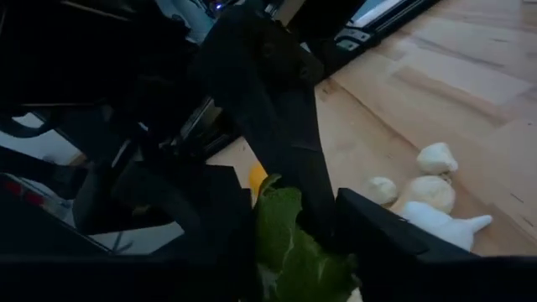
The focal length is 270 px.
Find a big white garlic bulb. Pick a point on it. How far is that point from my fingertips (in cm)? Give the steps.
Where the fingertips would meet: pixel (297, 198), depth ≈ 10.9 cm
Big white garlic bulb: pixel (437, 163), depth ≈ 26.6 cm
Ahead = object depth - fingertip depth = 26.6 - 10.9 = 15.7 cm
Right of the fingertips ≈ 15.3 cm
Down from the fingertips ≈ -0.8 cm
Distance = sqrt(ahead^2 + right^2 + down^2) = sqrt(15.7^2 + 15.3^2 + (-0.8)^2) = 21.9 cm
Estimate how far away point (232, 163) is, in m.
0.54
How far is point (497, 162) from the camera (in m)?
0.25
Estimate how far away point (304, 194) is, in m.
0.09
